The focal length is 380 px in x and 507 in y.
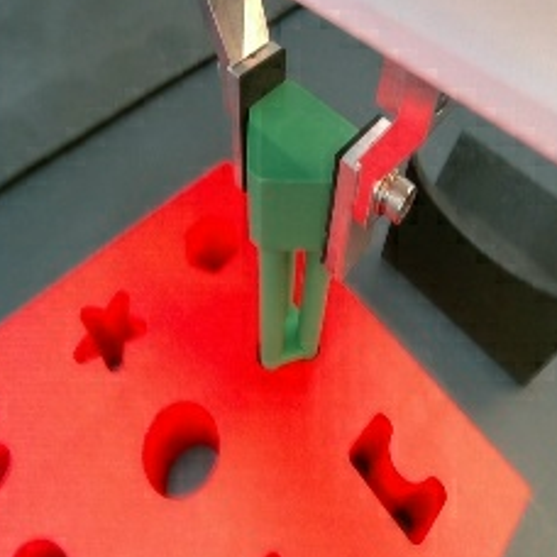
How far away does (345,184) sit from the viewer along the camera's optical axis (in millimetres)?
114

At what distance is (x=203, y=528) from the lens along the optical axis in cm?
16.3

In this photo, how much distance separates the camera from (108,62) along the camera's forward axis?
0.346 m

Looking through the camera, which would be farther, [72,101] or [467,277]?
[72,101]

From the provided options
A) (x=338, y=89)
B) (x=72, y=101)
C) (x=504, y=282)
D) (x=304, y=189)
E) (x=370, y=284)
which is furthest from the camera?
(x=338, y=89)

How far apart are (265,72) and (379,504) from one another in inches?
5.67

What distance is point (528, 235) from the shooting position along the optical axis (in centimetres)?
28.7

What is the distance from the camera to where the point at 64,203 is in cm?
30.8

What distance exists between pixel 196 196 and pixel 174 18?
0.203m

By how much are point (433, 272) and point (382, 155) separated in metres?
0.175

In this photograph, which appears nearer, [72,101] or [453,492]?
[453,492]

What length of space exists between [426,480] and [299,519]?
62 mm

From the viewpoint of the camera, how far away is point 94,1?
0.334 meters

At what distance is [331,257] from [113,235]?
22.1 centimetres

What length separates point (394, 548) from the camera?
163mm

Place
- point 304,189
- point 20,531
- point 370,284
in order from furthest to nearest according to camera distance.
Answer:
point 370,284, point 20,531, point 304,189

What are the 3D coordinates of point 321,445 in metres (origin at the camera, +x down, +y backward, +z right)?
(0.060, -0.181, 0.020)

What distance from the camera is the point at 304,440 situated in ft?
0.597

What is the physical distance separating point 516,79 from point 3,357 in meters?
0.231

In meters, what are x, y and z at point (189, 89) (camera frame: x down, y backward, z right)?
(-0.142, -0.383, -0.089)

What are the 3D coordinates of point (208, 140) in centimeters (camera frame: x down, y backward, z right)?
(-9.4, -34.9, -6.3)

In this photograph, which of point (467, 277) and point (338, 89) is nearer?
point (467, 277)

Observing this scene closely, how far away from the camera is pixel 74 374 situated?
19.2 cm
